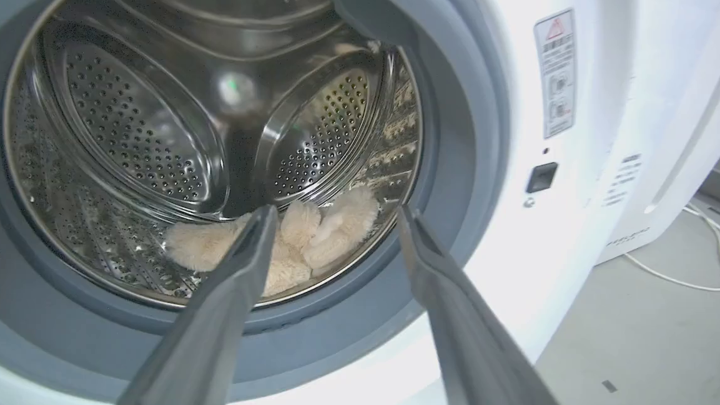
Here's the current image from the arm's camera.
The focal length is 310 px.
real distance pixel column 221, row 114 to pixel column 230, row 153 (centimetres):
7
pixel of the plush toy:
column 295, row 242
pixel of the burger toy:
Not in frame.
dist pixel column 59, row 365 to pixel column 628, row 374 (centimetres):
84
